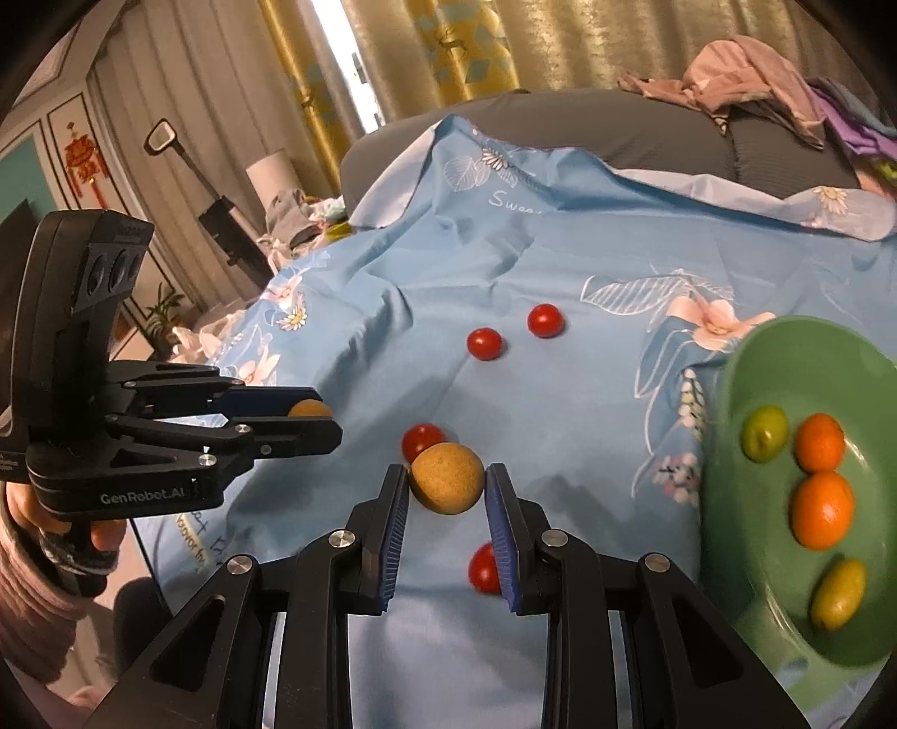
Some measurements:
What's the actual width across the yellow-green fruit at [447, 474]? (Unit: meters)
about 0.024 meters

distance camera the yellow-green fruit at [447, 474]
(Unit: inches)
about 4.3 inches

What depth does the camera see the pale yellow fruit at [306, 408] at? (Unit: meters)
about 0.160 meters

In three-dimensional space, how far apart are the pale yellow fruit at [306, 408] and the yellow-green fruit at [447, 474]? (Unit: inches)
about 3.4 inches

